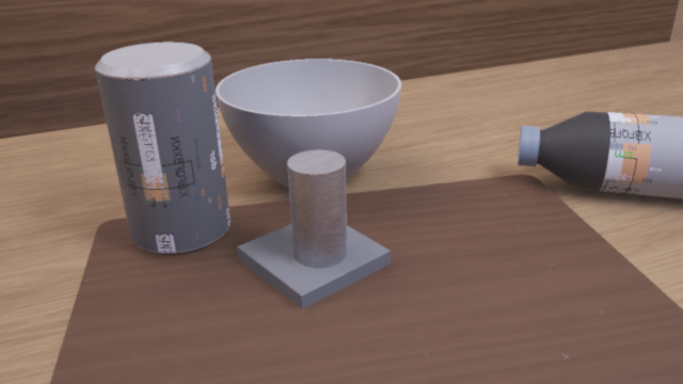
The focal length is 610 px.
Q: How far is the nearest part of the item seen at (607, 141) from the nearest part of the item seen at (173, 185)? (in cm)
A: 21.3
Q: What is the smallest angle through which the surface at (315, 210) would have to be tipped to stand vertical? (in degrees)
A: 0
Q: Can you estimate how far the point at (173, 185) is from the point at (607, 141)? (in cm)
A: 29.1
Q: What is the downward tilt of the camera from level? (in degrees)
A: 27
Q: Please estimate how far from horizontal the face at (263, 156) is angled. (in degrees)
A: 62
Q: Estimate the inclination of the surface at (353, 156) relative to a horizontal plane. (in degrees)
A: 61
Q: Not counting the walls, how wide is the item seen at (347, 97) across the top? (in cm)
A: 13.4
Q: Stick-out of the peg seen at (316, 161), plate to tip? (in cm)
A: 6.1
